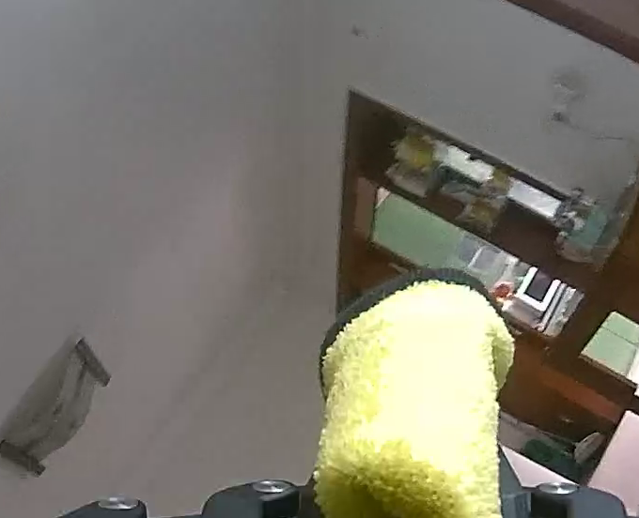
Q: Which one's nearer, the spot at x=416, y=392 or the spot at x=31, y=23?
A: The spot at x=416, y=392
Q: What is the true 3D distance from the spot at x=256, y=205 to the spot at x=31, y=23?
A: 6.7ft
Q: From the camera's viewpoint, is the spot at x=256, y=205 closer in than the spot at x=124, y=145? (yes/no)
A: No
Q: Depth of the spot at x=255, y=344 from the viewer?
A: 14.9ft
Q: For this image, determine the depth of the spot at x=105, y=256.
A: 11.0ft
